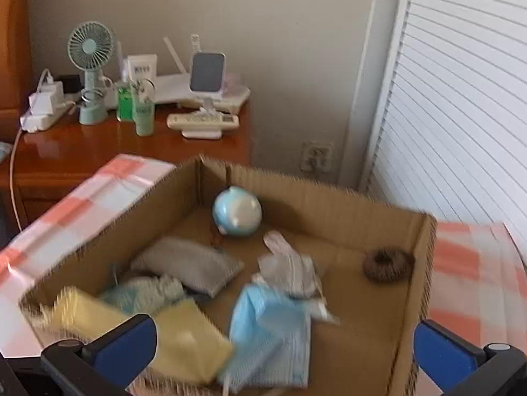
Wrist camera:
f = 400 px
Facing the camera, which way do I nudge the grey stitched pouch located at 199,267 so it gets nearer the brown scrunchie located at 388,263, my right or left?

left

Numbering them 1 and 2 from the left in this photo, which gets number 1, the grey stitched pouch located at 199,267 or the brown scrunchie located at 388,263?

the grey stitched pouch

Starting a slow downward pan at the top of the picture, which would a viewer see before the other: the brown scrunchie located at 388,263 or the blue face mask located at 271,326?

the brown scrunchie

